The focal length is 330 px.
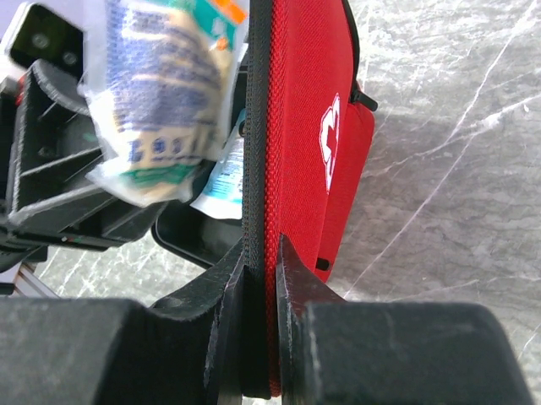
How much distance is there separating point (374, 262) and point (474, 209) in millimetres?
113

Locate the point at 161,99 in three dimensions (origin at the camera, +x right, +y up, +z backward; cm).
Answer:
(-4.0, 3.5, -11.4)

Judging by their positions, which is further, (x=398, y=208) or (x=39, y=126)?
(x=398, y=208)

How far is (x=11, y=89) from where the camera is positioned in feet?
0.59

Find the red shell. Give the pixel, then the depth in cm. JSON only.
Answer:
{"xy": [308, 126], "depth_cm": 15.6}

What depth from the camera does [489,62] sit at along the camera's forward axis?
14.34 inches

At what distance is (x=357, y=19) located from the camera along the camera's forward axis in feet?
1.54

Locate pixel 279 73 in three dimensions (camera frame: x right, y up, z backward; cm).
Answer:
(0.1, 4.6, -11.9)

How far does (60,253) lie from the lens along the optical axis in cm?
66.3

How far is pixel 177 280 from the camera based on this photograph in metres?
0.49

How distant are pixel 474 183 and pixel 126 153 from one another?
0.34 meters

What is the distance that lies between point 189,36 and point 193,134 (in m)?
0.04

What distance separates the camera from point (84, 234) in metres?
0.17

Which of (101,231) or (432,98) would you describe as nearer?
(101,231)

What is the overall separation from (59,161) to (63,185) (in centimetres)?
1.4

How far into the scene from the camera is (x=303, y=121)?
0.493 ft

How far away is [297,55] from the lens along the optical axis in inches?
5.41

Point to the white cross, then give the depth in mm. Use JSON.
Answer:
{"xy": [330, 139], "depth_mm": 181}
